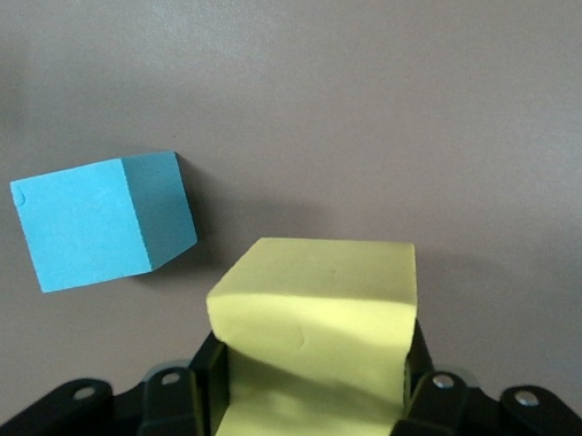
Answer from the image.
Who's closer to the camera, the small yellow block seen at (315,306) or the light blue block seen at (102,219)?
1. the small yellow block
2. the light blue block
1
